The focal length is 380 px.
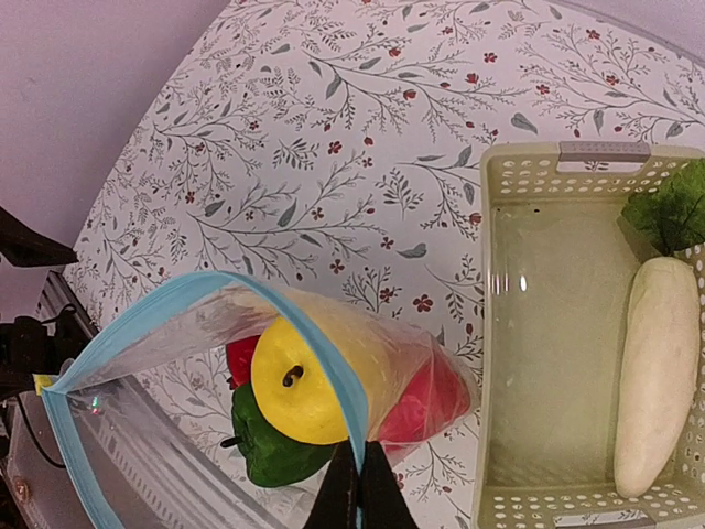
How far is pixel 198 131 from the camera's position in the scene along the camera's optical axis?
1.604 ft

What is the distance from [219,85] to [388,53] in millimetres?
260

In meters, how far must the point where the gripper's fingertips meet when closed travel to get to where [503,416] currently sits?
0.249

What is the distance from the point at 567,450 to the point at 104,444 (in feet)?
1.930

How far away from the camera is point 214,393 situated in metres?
0.385

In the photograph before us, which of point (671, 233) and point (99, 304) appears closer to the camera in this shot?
point (671, 233)

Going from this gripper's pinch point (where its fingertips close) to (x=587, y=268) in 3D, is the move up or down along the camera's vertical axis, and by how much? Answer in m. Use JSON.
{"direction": "up", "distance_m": 0.047}

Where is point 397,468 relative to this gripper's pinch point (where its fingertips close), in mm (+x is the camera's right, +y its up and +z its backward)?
(38, -138, -216)

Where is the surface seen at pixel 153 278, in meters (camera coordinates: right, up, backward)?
(-0.267, -0.021, -0.452)

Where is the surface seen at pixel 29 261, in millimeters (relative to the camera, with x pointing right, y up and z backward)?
(-244, 0, -209)

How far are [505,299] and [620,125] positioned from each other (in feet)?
0.756

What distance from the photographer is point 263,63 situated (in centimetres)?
48.2

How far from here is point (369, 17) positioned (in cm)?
44.3

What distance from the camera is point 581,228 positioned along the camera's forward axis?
0.990 feet

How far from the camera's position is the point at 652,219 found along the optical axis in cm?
25.0

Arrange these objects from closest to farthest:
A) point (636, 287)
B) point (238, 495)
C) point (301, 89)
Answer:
point (636, 287) → point (238, 495) → point (301, 89)

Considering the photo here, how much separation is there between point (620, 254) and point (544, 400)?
149 millimetres

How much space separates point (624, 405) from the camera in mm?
233

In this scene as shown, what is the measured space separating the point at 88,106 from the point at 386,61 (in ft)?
1.647

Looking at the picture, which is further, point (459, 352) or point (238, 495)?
point (238, 495)

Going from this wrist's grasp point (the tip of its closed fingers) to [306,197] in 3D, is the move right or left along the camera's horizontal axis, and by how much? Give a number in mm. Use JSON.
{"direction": "left", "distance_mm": 53}

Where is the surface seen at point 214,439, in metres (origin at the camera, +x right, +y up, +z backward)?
(-0.158, -0.200, -0.373)

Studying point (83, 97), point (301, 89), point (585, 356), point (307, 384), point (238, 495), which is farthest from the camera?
point (83, 97)

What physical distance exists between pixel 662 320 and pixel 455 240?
0.198 m

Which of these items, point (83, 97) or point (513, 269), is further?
point (83, 97)

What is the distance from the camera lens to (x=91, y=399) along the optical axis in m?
0.447

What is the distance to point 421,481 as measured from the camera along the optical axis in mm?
300
